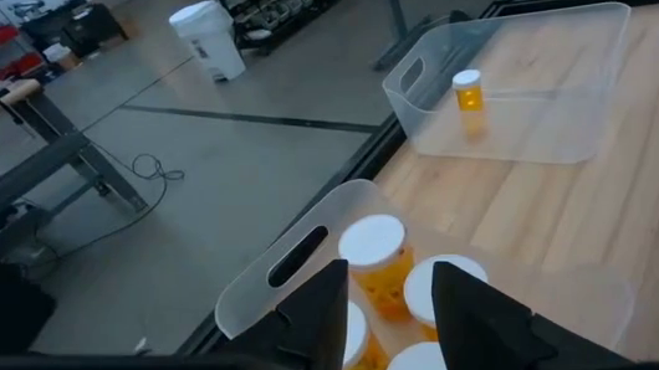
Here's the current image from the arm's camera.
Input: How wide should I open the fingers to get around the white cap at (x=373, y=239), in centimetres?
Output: Approx. 4.3 cm.
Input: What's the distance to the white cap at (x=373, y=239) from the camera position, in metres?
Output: Approx. 0.267 m.
